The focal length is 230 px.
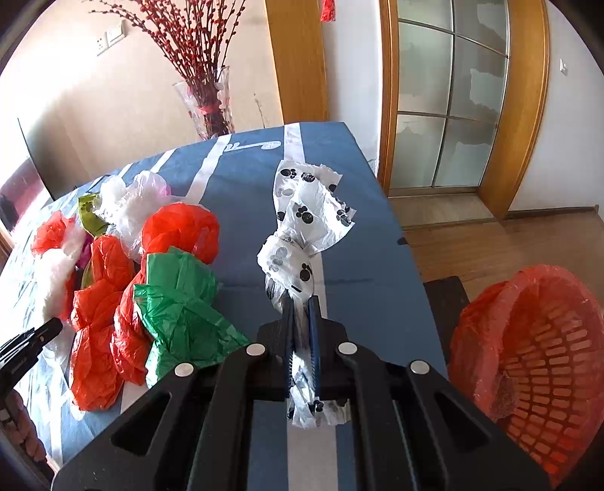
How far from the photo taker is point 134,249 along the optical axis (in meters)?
0.167

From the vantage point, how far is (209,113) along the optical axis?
427 millimetres

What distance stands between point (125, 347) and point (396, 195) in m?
1.502

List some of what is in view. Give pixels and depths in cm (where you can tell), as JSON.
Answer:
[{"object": "white paw-print bag", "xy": [302, 223], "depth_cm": 12.8}, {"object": "wooden-framed glass door", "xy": [449, 94]}, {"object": "dark stool", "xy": [445, 298], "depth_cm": 41.0}, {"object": "red basket", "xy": [536, 370]}, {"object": "green bag", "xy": [181, 302], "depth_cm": 12.2}, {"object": "table", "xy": [358, 264], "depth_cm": 17.9}]

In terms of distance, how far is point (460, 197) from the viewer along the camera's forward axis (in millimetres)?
1330

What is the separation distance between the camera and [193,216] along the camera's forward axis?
0.164 meters

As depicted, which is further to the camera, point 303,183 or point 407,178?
point 407,178

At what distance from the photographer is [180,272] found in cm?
13.2

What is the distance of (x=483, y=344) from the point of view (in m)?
0.125

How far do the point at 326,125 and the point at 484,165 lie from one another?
59.23 inches

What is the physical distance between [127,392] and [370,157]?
3.236 ft

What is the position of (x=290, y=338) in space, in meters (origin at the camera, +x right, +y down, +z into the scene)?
(-0.005, 0.036, 0.086)

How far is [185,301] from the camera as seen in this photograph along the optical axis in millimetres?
124

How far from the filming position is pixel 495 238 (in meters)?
1.083

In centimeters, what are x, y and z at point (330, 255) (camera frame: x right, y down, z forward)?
(2.3, 0.8, 18.8)

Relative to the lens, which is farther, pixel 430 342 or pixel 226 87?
pixel 226 87

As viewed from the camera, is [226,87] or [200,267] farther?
[226,87]

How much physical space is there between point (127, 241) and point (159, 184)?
0.066m
